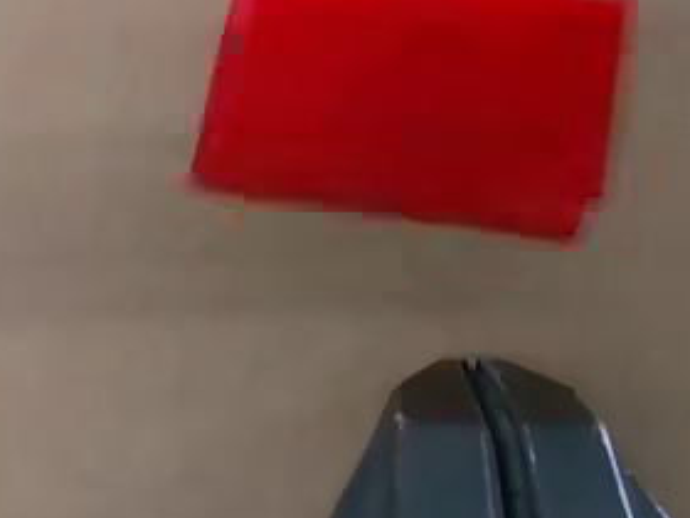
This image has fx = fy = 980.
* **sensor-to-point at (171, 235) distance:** 4 inches.
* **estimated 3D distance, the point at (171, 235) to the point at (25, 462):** 1 inch.
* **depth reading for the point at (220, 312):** 4 inches.
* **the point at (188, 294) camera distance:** 4 inches.
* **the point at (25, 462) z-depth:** 4 inches.
